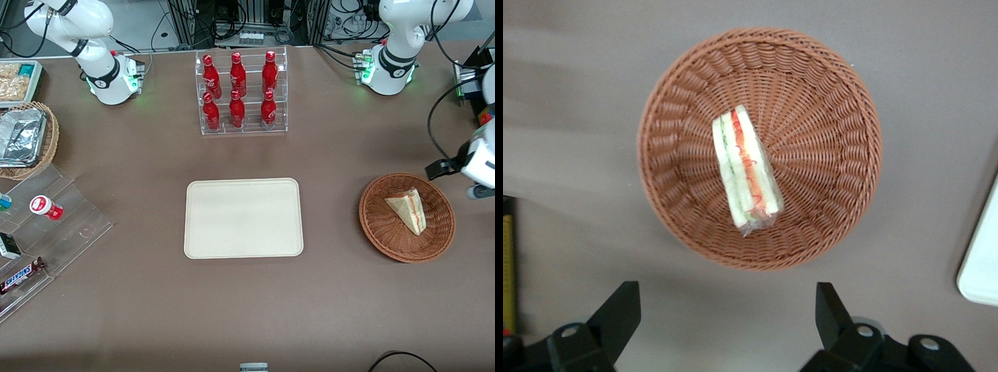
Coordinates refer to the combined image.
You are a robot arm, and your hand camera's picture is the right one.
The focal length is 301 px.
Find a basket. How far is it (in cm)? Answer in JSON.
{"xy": [835, 194], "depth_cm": 40.3}
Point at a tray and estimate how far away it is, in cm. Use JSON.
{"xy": [981, 264], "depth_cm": 43.9}
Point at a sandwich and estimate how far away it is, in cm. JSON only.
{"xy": [746, 175], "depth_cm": 32.1}
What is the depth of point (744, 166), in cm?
32.6
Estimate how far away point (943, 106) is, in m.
0.390
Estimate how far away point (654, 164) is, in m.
0.380
